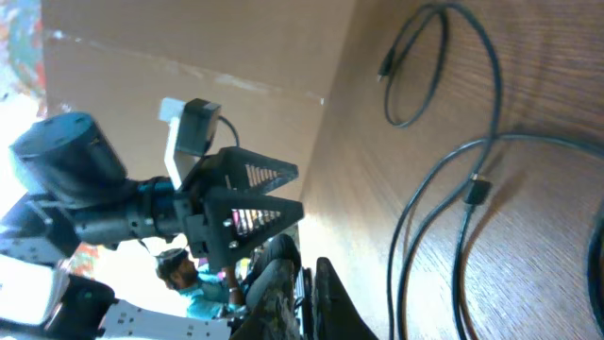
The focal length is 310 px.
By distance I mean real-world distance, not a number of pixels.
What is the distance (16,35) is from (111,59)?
2099 mm

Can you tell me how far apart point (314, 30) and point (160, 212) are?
2.357 ft

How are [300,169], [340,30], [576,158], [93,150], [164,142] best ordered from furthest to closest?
[300,169]
[164,142]
[340,30]
[93,150]
[576,158]

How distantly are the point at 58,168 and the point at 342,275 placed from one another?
16.63 inches

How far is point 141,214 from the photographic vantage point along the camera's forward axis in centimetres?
26.3

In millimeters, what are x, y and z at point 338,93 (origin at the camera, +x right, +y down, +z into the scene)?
(103, -198, 811)

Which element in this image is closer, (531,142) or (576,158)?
(576,158)

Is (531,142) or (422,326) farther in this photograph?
(422,326)

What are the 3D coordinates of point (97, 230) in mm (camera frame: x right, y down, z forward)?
(-179, 55, 269)

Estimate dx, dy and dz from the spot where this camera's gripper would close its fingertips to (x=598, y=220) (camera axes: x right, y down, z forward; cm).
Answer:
(16.1, -0.7, 6.8)

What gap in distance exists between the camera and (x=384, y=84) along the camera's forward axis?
505mm

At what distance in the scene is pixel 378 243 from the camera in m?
0.408

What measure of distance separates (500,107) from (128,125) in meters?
0.912

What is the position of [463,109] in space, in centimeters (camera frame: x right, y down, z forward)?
(15.7, -5.7, 29.1)

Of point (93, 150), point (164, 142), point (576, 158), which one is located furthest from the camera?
point (164, 142)

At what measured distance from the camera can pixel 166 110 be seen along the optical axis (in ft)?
0.846

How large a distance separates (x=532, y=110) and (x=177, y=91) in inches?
32.76

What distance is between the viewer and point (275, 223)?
259 mm

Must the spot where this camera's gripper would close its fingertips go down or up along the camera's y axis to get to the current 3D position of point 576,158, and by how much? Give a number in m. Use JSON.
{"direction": "up", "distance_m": 0.041}

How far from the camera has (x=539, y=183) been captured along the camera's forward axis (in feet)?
0.656

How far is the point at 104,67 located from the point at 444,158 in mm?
870

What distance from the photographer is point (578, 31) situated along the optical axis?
19.6 cm

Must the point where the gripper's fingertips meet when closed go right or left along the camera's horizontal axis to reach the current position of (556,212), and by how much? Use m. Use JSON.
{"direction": "right", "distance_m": 0.157}

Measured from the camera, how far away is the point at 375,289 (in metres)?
0.391

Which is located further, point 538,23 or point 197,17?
point 197,17

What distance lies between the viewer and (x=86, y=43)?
780 mm

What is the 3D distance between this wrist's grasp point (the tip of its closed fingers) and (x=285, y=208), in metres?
0.162
